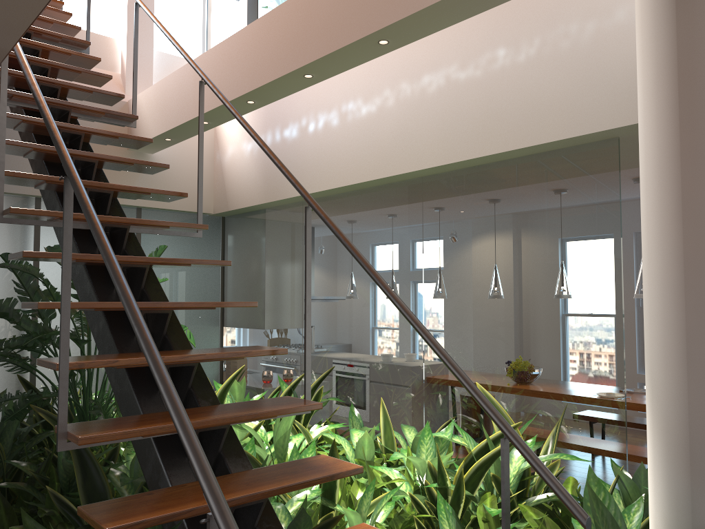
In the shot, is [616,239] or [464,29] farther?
[464,29]

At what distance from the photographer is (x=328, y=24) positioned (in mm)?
2954

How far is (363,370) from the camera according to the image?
13.2 ft

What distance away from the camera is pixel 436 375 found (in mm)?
3542

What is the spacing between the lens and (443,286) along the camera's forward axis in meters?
3.52

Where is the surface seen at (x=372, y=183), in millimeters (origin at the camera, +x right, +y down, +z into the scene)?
(126, -518, 3907)

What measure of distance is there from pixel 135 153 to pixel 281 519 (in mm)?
3617

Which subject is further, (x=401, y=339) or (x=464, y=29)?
(x=401, y=339)

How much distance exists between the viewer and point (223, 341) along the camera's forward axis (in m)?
5.38

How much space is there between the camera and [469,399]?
3.36 meters

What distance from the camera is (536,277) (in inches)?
121

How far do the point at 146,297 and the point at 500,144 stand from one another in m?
1.87

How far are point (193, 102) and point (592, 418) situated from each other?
3.02 m

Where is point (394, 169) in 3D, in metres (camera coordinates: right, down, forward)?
(0.25, -0.57, 3.66)

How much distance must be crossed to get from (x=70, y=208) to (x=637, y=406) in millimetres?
4602

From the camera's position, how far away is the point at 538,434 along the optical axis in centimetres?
303

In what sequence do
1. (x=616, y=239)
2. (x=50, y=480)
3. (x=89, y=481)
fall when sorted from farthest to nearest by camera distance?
(x=616, y=239) > (x=50, y=480) > (x=89, y=481)

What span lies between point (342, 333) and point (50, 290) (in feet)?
5.98

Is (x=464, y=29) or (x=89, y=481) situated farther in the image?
(x=464, y=29)

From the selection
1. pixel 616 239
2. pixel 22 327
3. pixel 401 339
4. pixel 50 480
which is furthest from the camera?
pixel 401 339

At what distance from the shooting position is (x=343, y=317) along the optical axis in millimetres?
4175

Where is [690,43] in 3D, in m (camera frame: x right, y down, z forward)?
(0.92, -0.60, 1.66)

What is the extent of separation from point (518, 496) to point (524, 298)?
3.27 ft
